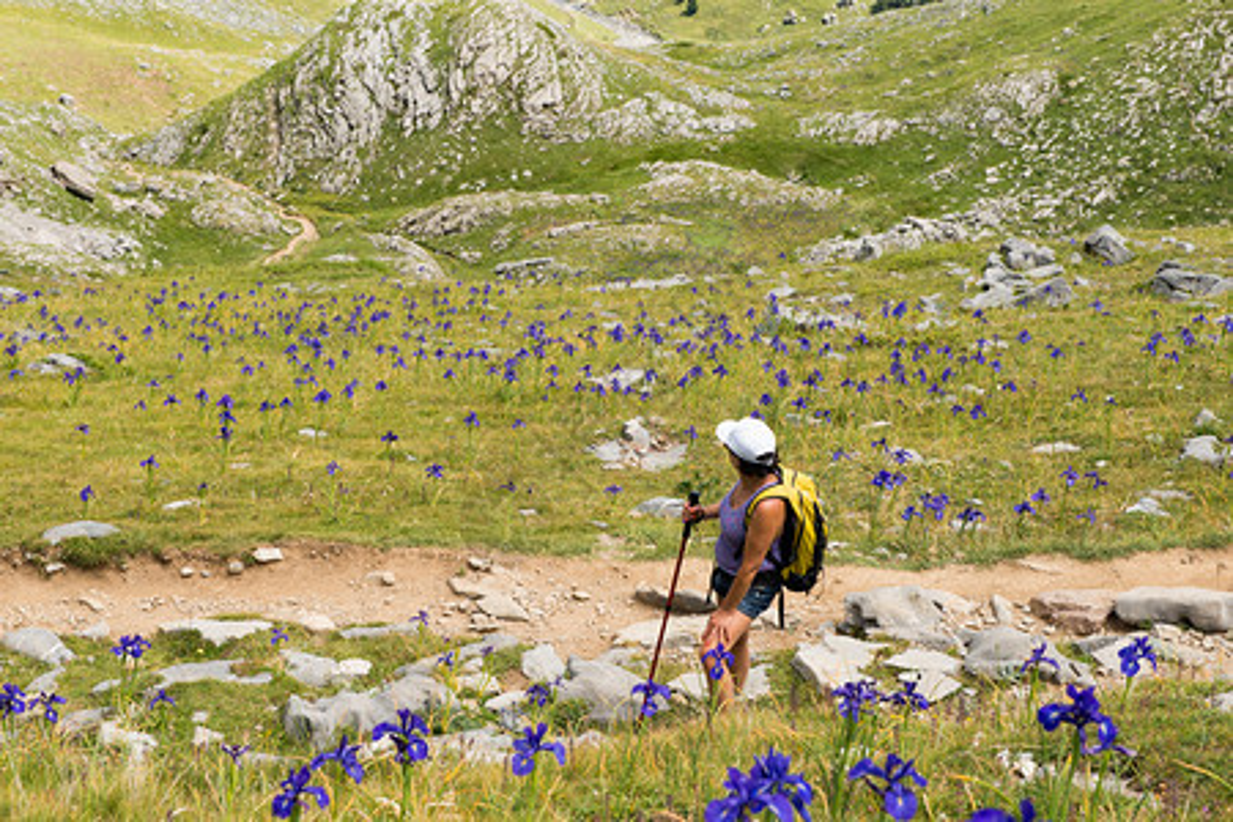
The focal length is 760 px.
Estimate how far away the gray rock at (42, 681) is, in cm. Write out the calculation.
Opposite edges: (26, 692), (65, 668)
Real size ≈ 45.8 cm
Size in pixels = √((65 - 26)² + (692 - 668)²) = 46 px
Depth = focal length × real size / size in pixels = 760 × 45.8 / 46 = 756.7 cm
